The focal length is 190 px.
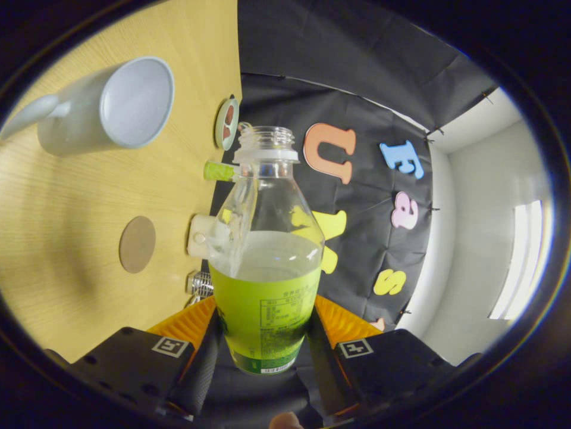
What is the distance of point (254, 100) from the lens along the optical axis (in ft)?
2.546

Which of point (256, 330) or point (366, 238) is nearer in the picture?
point (256, 330)

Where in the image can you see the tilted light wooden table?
[72, 250]

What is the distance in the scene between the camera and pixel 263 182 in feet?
0.319

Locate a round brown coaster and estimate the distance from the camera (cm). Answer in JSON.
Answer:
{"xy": [138, 244], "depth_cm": 28.1}

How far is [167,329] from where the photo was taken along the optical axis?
0.242 feet

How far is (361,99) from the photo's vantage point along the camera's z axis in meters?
0.893

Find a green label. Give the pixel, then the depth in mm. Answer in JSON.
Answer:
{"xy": [267, 314], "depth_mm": 88}

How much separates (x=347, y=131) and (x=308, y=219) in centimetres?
98.2

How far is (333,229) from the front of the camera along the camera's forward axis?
0.899 metres

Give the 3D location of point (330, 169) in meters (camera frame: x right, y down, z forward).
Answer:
(0.217, -0.245, 0.877)

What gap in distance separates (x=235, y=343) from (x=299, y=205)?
116 millimetres

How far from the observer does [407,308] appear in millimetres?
1083

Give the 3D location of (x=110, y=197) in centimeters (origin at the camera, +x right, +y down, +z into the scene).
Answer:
(-25.2, -3.1, 19.0)

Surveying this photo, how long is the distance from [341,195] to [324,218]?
0.505 ft

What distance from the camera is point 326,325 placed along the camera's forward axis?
0.310 feet

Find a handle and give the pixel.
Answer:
(34,114)

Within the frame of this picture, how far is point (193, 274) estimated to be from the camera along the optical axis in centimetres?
58.5

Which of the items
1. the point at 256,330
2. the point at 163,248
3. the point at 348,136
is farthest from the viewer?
the point at 348,136

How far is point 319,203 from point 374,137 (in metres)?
0.572
